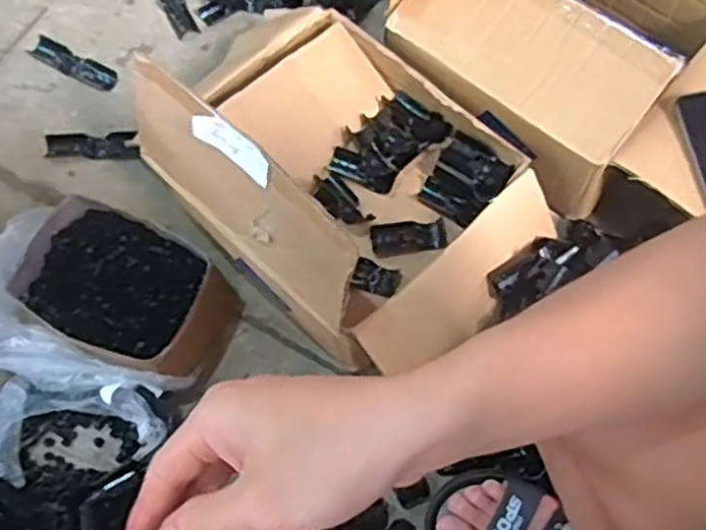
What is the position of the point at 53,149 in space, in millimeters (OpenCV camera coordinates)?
(-384, -147, 995)

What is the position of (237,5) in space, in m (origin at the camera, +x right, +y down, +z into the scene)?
(-0.158, -0.355, 1.055)

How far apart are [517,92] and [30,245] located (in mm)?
559

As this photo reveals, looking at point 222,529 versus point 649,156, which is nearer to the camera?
point 222,529

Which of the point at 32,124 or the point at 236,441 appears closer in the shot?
the point at 236,441

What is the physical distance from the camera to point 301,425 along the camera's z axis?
306mm

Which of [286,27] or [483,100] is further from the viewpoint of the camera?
[286,27]

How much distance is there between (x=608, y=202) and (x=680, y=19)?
0.248 metres

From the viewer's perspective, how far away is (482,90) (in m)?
0.833

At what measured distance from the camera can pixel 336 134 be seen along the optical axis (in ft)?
2.866

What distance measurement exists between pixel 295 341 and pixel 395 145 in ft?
0.836

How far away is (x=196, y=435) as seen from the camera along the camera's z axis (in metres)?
0.330

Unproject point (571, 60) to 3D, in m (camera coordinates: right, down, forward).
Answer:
(0.239, -0.222, 0.810)

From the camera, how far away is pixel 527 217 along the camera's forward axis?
806mm

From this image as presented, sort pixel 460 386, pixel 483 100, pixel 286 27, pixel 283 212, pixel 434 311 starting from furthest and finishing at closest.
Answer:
pixel 286 27, pixel 483 100, pixel 434 311, pixel 283 212, pixel 460 386

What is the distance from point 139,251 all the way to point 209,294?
9.8 cm

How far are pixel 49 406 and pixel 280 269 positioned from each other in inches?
11.88

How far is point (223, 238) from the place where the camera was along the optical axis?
79.5 centimetres

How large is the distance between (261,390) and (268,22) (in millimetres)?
752

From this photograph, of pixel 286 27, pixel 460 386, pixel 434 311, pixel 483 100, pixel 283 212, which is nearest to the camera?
pixel 460 386

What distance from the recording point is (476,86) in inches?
32.81

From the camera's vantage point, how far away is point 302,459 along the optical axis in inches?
11.83

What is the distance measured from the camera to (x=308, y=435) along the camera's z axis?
0.995 feet
